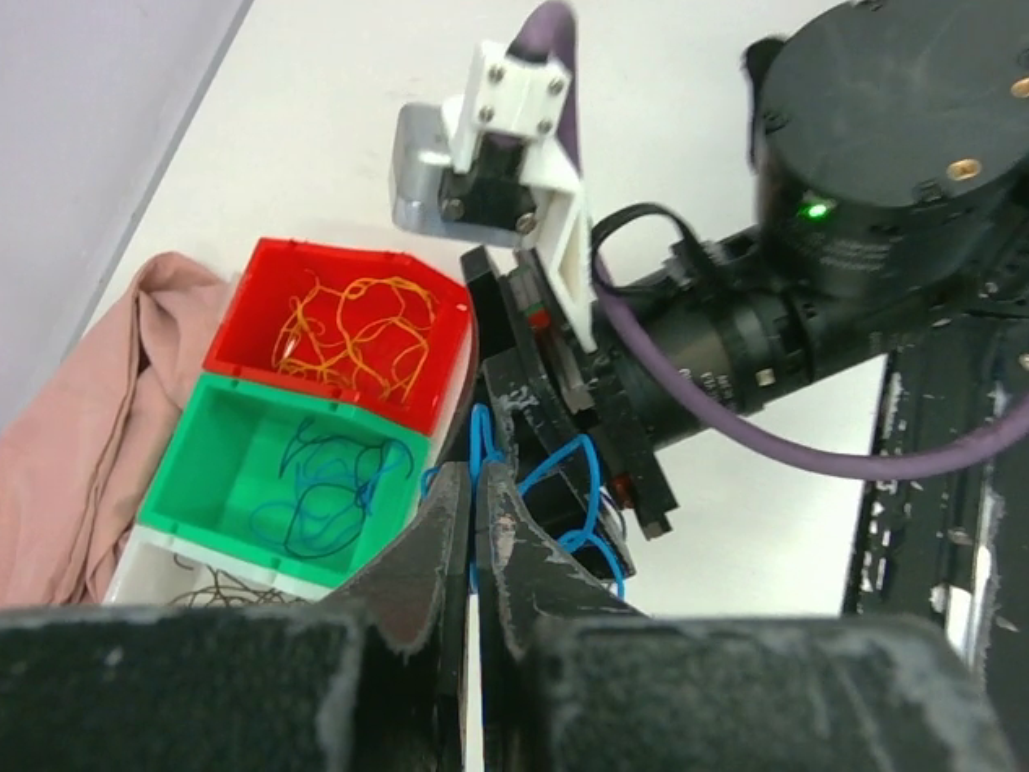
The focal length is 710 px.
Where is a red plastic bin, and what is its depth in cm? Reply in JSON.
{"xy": [312, 309], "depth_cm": 59.8}
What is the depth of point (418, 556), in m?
0.09
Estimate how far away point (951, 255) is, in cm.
16.6
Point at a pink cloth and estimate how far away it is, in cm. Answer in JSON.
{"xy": [30, 540], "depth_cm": 53.8}
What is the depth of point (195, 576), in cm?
54.6
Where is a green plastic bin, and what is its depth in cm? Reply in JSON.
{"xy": [283, 488], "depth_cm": 56.8}
